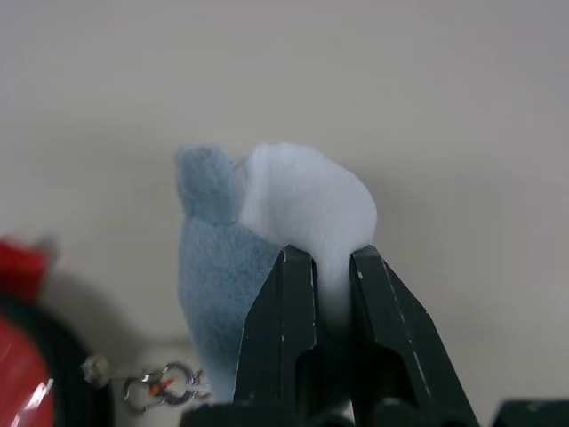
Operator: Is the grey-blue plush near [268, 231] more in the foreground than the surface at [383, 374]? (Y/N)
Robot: N.
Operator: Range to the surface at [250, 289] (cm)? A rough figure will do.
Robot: About 9 centimetres.
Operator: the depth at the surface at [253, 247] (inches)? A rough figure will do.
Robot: About 4 inches.
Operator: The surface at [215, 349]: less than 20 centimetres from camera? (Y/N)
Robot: Y.
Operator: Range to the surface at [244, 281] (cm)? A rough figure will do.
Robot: About 9 centimetres.
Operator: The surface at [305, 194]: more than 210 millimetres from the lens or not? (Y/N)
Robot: N.
